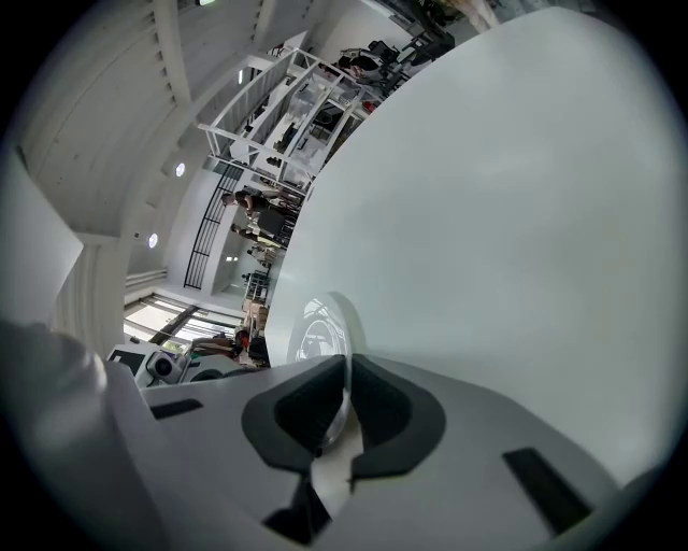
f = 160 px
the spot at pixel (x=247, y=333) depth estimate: 8.4 ft
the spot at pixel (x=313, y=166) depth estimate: 5.6 ft
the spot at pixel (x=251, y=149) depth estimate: 4.7 ft
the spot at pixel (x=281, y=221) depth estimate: 9.2 ft
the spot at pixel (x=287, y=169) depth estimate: 6.0 ft
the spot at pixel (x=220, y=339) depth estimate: 8.6 ft
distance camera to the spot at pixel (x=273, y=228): 9.0 ft
